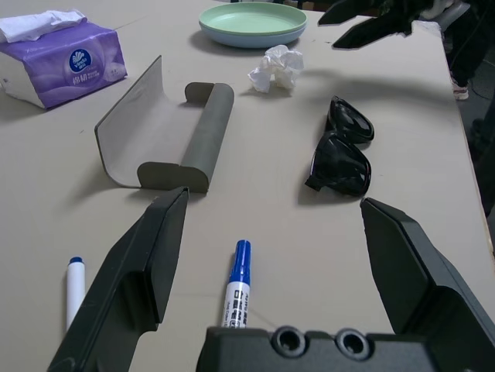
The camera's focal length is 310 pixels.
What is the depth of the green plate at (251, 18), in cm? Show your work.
Real span ≈ 19.1 cm
Edges: (199, 18), (305, 18)
Span in the image = 305 - 199 = 106 px
Depth = focal length · real span / span in the image = 310 · 19.1 / 106 = 55.9 cm
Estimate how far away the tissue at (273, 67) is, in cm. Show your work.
Real span ≈ 5.2 cm
Edges: (262, 59), (294, 84)
Span in the image = √((294 - 262)² + (84 - 59)²) = 41 px
Depth = focal length · real span / span in the image = 310 · 5.2 / 41 = 39.3 cm
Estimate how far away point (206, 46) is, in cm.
51.7
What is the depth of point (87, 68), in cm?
36.7
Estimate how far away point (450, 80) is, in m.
0.425
